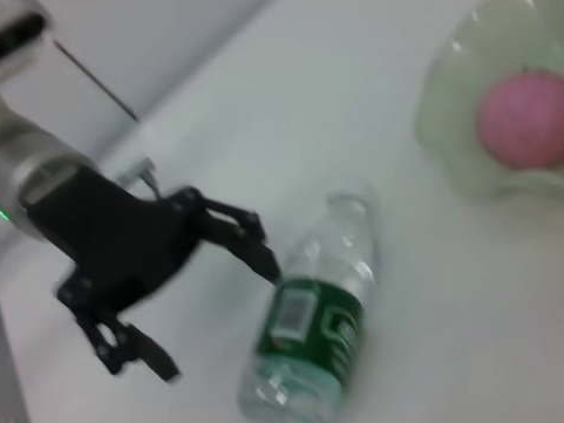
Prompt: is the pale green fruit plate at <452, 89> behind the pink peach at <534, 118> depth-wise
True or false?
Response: true

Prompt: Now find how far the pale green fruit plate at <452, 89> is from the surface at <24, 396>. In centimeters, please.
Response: approximately 45 cm

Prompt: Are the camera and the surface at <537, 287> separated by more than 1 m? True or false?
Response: false

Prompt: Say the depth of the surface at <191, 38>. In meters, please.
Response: approximately 0.86 m

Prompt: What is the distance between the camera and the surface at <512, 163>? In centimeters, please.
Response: approximately 43 cm

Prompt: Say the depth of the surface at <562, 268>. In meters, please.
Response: approximately 0.40 m

